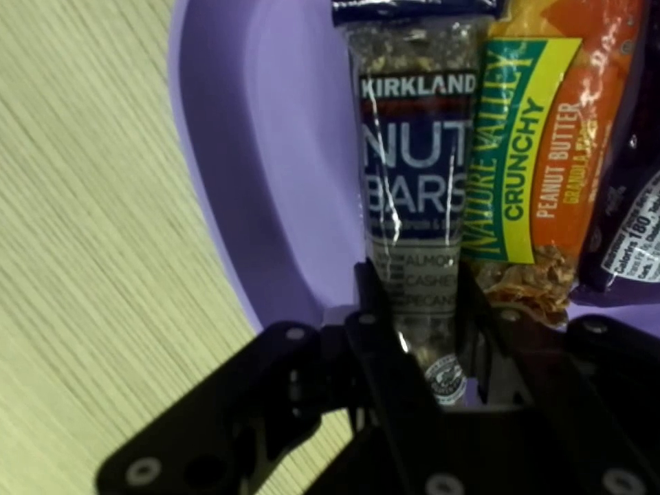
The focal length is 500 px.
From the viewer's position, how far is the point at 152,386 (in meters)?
0.226

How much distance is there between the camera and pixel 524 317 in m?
0.126

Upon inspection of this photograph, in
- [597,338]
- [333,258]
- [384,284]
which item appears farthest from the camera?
[333,258]

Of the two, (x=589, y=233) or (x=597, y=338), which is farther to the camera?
(x=589, y=233)

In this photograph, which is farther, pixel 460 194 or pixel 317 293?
pixel 317 293

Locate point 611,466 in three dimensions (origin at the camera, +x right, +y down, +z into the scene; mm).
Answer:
(40, 31, 73)

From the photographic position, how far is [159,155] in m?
0.180

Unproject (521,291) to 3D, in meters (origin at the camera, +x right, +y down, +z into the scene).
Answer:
(0.059, 0.014, 0.156)

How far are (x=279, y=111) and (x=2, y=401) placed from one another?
0.193m

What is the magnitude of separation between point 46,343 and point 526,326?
19.9 cm

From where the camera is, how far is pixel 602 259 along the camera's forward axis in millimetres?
165

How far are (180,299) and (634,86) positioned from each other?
17.5cm

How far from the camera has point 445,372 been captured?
6.07 inches

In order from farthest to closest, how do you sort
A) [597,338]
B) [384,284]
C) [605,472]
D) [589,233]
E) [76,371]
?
1. [76,371]
2. [589,233]
3. [384,284]
4. [597,338]
5. [605,472]

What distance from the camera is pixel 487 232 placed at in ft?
0.496

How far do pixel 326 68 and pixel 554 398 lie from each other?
0.393ft

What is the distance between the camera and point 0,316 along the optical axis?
21.4 centimetres

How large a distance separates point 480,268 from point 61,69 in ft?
0.507

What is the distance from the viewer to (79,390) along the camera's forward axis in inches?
9.01

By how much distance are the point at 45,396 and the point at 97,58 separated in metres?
0.157

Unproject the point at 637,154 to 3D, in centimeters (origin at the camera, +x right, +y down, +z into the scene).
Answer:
(9.2, -2.8, 15.2)

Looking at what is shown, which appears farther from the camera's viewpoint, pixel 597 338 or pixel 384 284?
pixel 384 284

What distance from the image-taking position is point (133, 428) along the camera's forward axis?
0.777 ft
